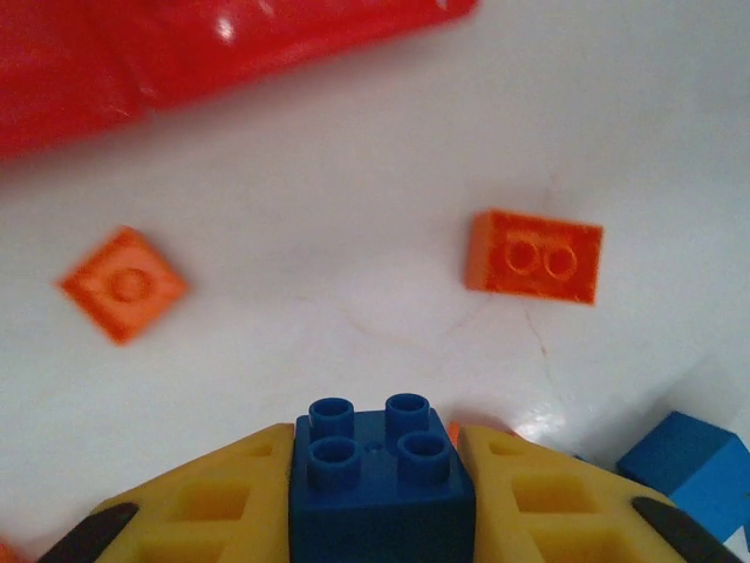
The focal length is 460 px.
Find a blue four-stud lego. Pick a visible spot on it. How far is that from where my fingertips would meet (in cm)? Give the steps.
Where the fingertips would meet: at (383, 452), depth ≈ 9.4 cm
Blue four-stud lego: at (381, 469), depth ≈ 8.0 cm
Forward = object depth − fingertip depth = 8.0 − 9.4 = -1.4 cm
Right of the fingertips ≈ -0.1 cm
Down from the fingertips ≈ -0.2 cm
Straight-line distance = √(forward² + right² + down²) = √((-1.4)² + (-0.1)² + (-0.2)²) = 1.4 cm
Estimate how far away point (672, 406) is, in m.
0.211
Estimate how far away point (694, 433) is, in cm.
19.4
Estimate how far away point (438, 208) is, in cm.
19.3
